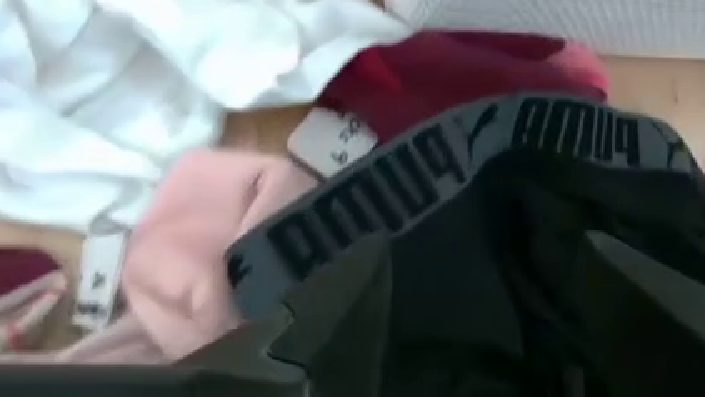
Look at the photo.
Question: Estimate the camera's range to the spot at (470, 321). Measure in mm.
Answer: 180 mm

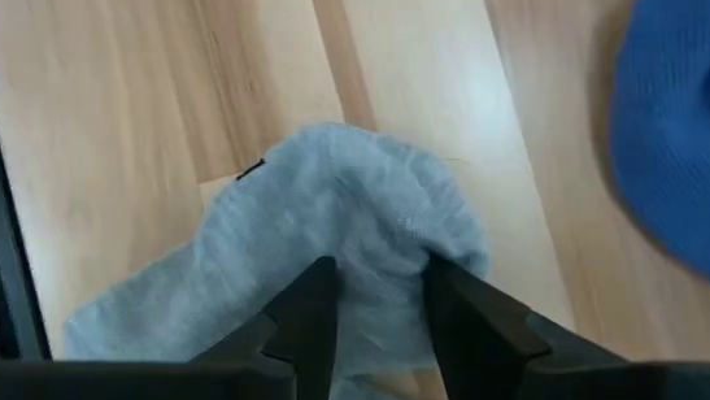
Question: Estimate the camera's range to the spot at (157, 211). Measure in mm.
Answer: 107 mm

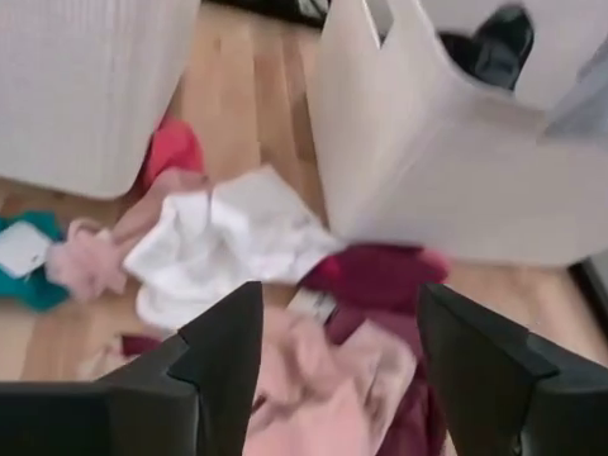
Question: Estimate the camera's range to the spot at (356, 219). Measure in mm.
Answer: 374 mm

